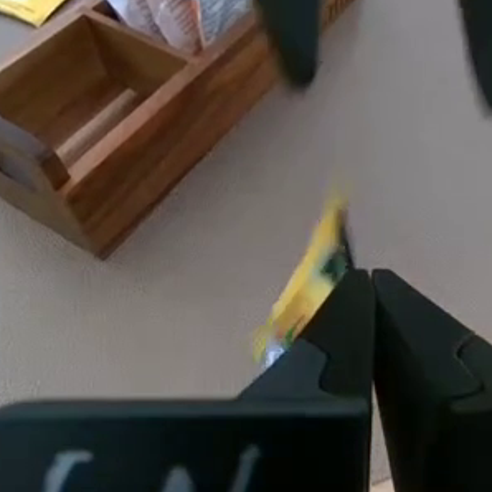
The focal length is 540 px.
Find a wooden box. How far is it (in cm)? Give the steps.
Pixel: (78, 132)
Opposite edges: (43, 28), (189, 169)
Apparent size = √((189 − 43)² + (169 − 28)²) = 203 px
Actual size ≈ 9.0 cm
Distance = focal length × actual size / apparent size = 540 × 9.0 / 203 = 23.9 cm
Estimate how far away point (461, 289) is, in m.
0.23
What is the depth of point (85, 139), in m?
0.25
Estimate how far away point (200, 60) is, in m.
0.23
